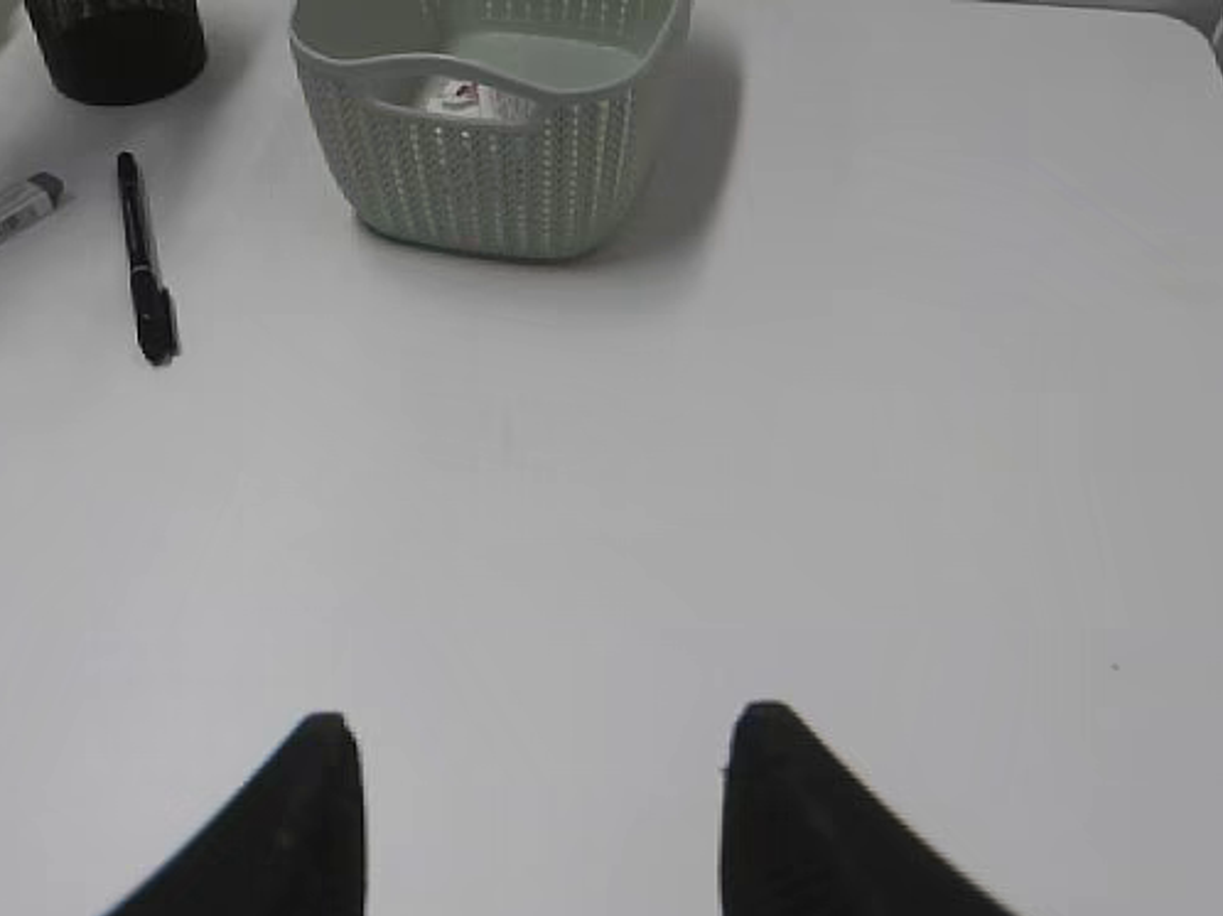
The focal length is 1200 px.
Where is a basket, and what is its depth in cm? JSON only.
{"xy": [494, 128], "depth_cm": 45.2}
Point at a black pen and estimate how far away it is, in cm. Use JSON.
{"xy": [151, 300], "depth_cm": 48.9}
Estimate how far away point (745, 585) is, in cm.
41.1
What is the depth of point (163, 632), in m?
0.398
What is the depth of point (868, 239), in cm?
52.3
